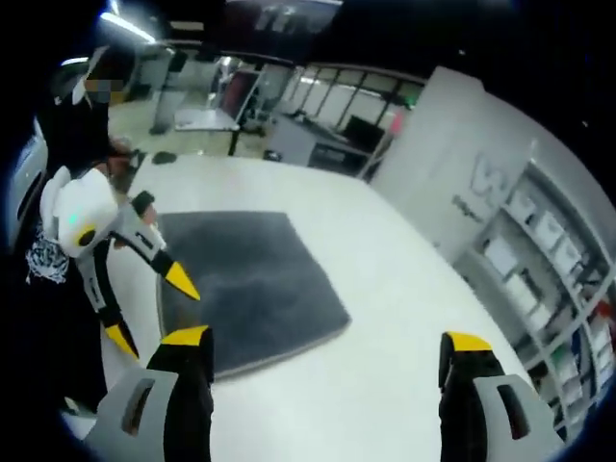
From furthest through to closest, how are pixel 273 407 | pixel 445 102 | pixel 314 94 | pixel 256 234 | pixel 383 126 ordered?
1. pixel 314 94
2. pixel 383 126
3. pixel 445 102
4. pixel 256 234
5. pixel 273 407

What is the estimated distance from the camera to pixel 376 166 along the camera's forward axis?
9.097ft

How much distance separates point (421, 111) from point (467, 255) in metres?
1.96

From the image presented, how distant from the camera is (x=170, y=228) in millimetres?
351

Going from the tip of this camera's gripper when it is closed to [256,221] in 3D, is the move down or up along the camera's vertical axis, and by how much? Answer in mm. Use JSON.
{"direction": "up", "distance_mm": 100}

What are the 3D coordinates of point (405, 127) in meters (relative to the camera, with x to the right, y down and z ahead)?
(1.163, -1.537, 2.332)

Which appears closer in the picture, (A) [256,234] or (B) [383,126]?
(A) [256,234]

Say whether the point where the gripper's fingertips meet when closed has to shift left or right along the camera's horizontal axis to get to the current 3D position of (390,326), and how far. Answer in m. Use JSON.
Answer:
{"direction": "right", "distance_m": 0.147}

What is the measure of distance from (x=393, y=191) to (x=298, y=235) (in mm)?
2486

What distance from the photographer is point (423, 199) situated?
2.41 meters

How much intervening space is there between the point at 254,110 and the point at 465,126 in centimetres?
372.8

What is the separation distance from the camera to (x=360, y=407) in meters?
0.25

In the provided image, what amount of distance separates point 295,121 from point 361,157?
106.3 centimetres

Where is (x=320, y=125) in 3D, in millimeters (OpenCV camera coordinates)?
(3, -1739, 2782)

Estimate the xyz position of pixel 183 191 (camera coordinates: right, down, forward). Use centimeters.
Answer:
(-38.1, -13.5, 46.4)

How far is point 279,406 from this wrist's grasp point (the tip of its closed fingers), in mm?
213

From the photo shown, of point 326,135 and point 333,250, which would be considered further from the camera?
point 326,135

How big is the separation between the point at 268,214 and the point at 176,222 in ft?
0.80

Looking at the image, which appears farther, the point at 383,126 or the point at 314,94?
the point at 314,94

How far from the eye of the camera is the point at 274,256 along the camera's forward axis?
0.43 metres

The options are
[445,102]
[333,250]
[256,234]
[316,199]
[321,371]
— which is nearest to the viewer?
[321,371]

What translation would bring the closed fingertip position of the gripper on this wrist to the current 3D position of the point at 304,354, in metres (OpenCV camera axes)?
(-0.038, 0.134, 0.170)

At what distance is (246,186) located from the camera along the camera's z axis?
2.027 ft

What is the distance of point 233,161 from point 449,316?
96.9 centimetres

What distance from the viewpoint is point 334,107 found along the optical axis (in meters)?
3.98

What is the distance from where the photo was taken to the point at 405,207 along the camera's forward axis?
102.21 inches

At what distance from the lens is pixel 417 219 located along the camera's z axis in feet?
8.26
